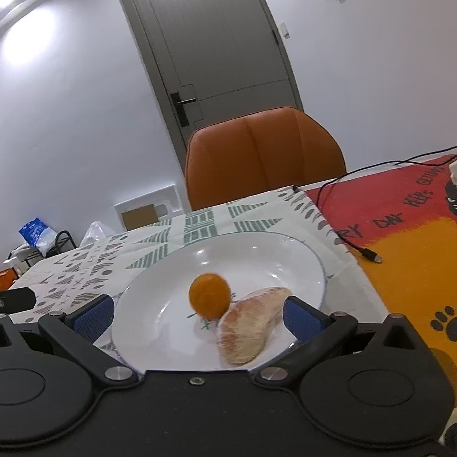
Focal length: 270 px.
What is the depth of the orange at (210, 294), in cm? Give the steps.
Physical size ≈ 4.1 cm
Opposite edges: (196, 312), (223, 279)
Size in pixels = sqrt((223 - 196)^2 + (312 - 279)^2) = 43 px
Distance = focal length * physical size / size in pixels = 270 * 4.1 / 43 = 25.7 cm
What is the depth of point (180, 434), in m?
0.038
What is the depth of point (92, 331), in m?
0.109
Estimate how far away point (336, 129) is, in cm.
117.8
